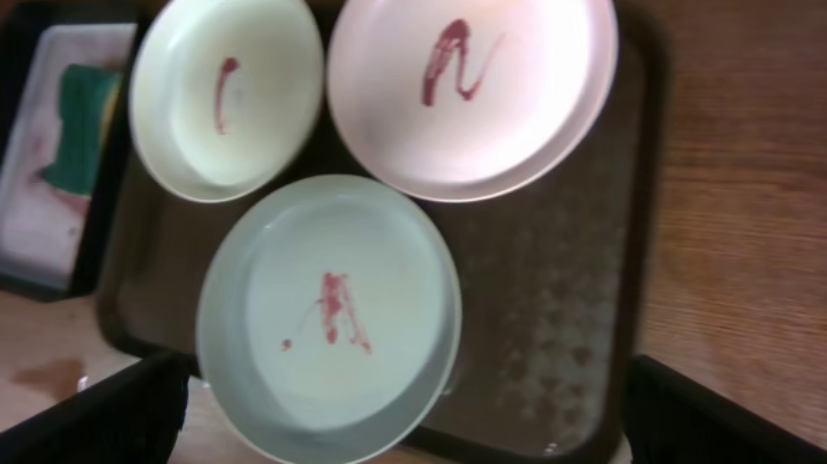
Prompt: Along the approach direction, how far must the gripper still advance to reach the dark brown rectangular tray seen at (547, 243)? Reply in plain English.
Response: 17.9 cm forward.

Prompt: find the forward offset of the round pale sauce-streaked plate seen at (328, 329) from the fingertips along the approach axis
Reply in plain English.
Response: About 17.6 cm along the axis.

Prompt: Could you tell me how far to the left or right the round pale sauce-streaked plate seen at (328, 329) is from the fingers? Reply in plain English.
Response: For the round pale sauce-streaked plate seen at (328, 329): 5.0 cm to the left.

Prompt: The gripper must shift which way to line up with the dark brown rectangular tray seen at (547, 243), left or right? Reply in plain English.
Response: I'd say right.

